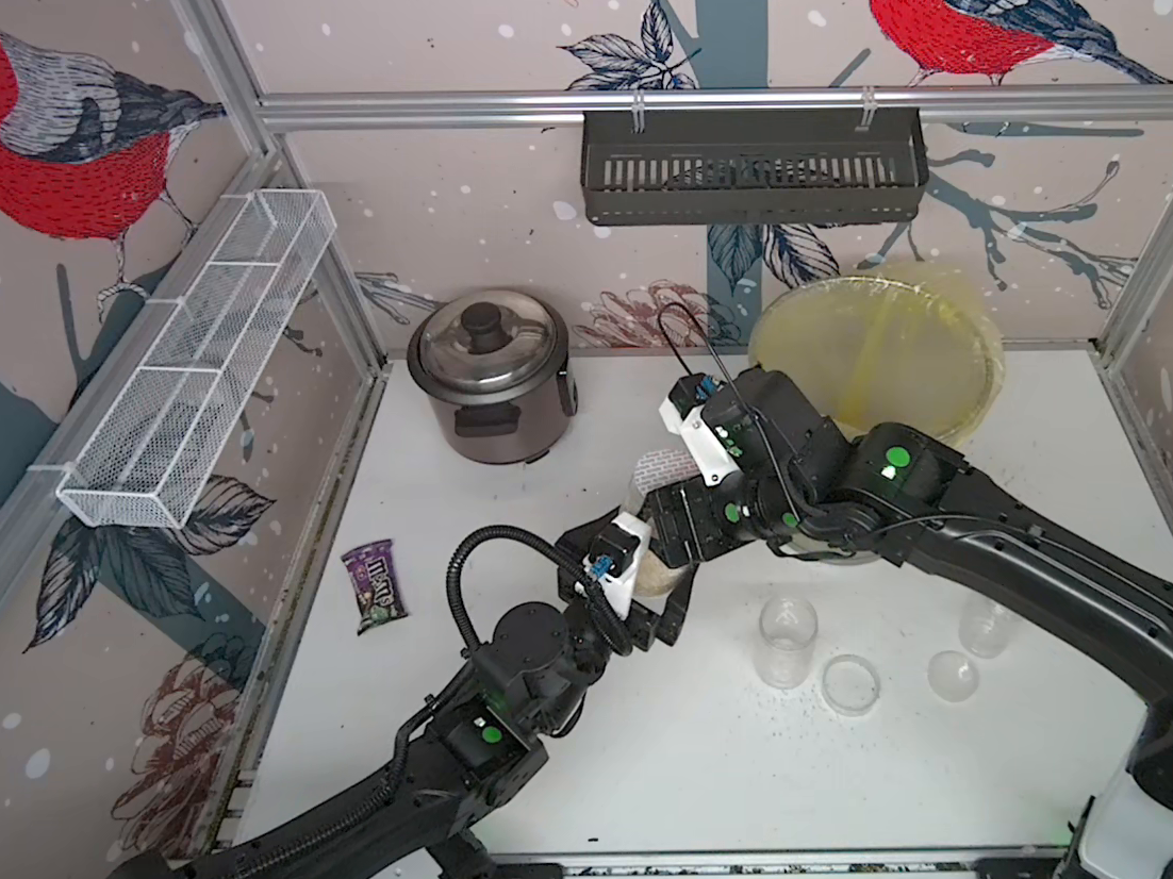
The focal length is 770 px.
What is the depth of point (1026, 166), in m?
1.037
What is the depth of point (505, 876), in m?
0.761
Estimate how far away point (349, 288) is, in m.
1.168
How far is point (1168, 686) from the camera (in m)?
0.439
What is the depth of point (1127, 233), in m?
1.112
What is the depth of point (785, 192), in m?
1.069
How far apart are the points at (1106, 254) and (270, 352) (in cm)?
111.7
